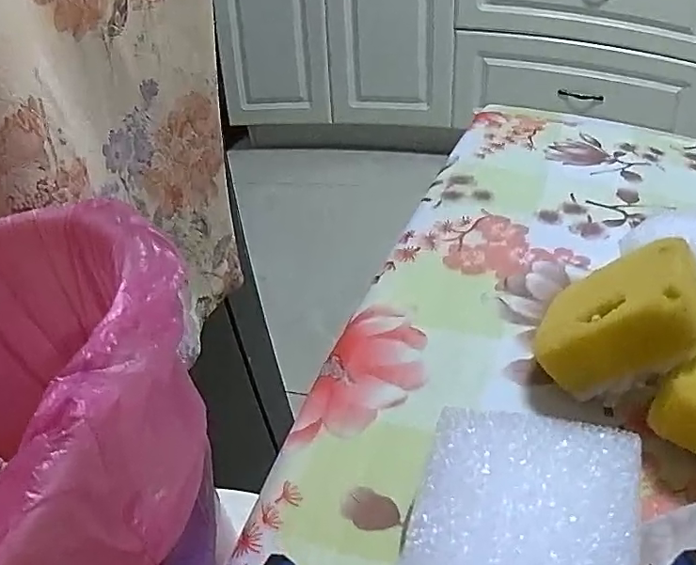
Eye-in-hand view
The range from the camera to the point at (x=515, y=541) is 0.11 m.
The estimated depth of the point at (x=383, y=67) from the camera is 1.66 m.
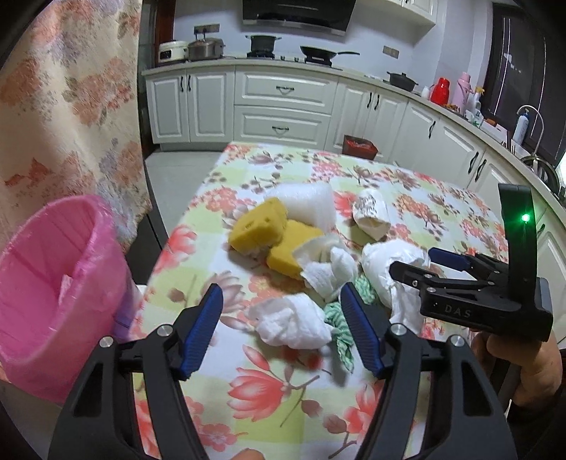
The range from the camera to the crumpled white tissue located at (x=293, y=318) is 0.16 m.
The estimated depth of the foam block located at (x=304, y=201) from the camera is 0.26 m.
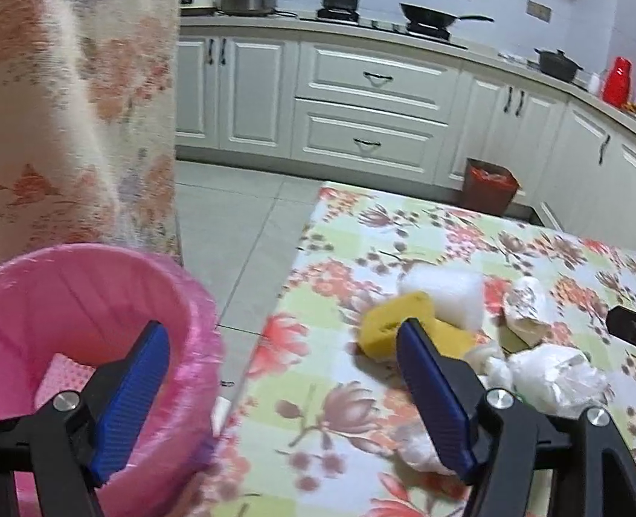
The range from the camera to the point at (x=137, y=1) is 0.35 m.
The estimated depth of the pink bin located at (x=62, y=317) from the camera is 0.30 m.
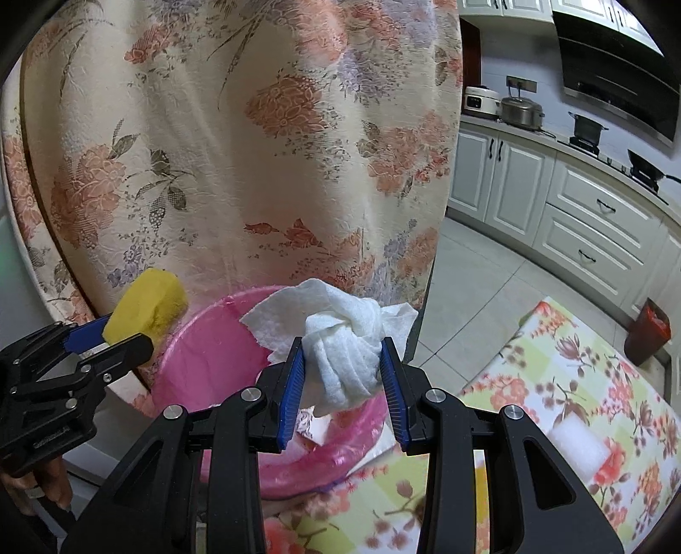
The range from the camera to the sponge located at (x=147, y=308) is 0.13 m.
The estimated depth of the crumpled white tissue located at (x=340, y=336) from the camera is 0.11 m.
